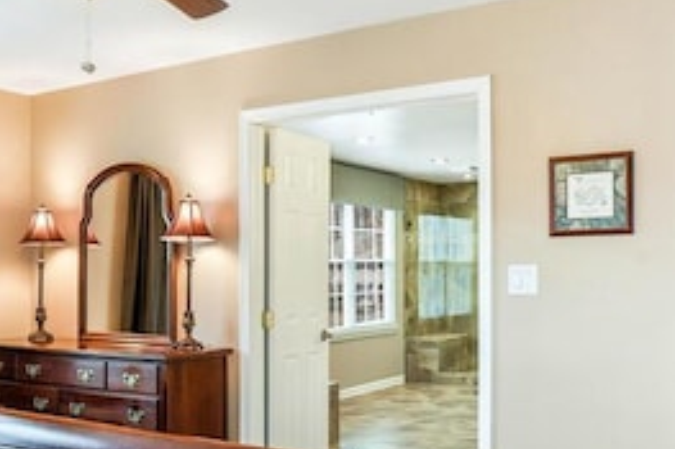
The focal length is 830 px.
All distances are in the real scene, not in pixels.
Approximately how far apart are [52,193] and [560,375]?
125 inches

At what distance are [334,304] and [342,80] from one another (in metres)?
4.73

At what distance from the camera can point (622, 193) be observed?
328cm

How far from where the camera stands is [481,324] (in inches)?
142

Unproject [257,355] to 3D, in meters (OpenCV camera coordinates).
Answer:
(-0.42, 0.68, 4.24)

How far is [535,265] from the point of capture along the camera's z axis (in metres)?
3.46

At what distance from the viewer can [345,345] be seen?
836cm

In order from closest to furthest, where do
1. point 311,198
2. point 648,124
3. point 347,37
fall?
point 648,124 → point 347,37 → point 311,198

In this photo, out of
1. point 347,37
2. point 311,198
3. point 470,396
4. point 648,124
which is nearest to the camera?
point 648,124

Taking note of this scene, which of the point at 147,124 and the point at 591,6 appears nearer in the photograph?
the point at 591,6

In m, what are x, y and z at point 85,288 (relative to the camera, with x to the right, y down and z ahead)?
(-1.47, 0.38, 4.72)

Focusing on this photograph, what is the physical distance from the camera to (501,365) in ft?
11.4

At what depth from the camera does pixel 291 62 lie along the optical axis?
4110 mm

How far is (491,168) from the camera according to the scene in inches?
141

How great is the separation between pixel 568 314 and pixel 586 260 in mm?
225

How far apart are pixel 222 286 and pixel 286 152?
79 cm

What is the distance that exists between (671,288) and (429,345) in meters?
6.39

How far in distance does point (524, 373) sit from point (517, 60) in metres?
1.29

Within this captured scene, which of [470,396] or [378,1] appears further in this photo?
[470,396]

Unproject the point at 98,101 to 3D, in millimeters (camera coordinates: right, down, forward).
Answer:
(-1391, -704, 4803)

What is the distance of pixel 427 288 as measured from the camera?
32.6 feet

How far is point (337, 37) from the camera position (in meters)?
3.98

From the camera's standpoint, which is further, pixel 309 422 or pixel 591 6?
pixel 309 422
